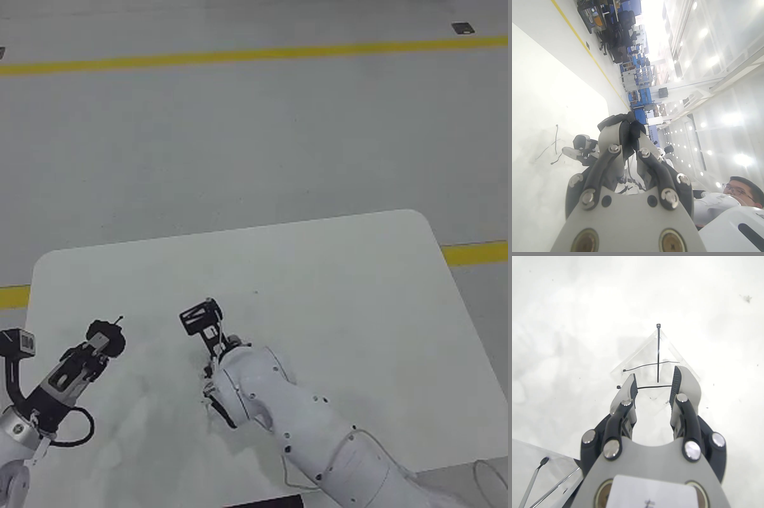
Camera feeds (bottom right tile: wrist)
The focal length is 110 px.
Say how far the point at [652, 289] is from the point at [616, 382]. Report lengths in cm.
About 16.3 cm.
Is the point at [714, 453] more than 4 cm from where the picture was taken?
Yes.
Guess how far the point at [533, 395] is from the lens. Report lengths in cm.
The depth is 23.2 cm.
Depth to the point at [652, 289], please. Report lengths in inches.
Estimated at 6.0 in.
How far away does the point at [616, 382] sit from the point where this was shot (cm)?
20.3 cm.
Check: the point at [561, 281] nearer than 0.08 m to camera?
No.
